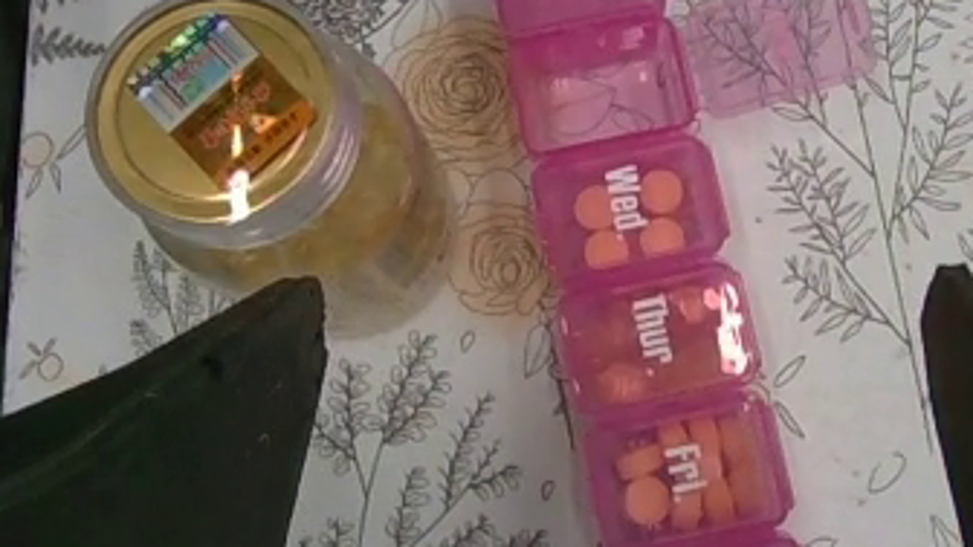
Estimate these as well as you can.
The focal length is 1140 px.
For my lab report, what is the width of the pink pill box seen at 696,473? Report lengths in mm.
27 millimetres.
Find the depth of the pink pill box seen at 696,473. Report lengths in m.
0.228 metres.
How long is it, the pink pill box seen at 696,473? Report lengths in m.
0.040 metres.
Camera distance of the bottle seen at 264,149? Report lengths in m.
0.171 metres.
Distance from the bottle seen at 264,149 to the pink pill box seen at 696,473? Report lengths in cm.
11.0 centimetres.
